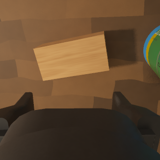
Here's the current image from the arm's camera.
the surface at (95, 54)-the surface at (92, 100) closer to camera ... the surface at (95, 54)
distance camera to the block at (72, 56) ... 19.5 cm
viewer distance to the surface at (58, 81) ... 24.6 cm
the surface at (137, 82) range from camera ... 23.1 cm
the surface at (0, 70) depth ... 25.2 cm
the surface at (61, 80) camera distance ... 24.5 cm
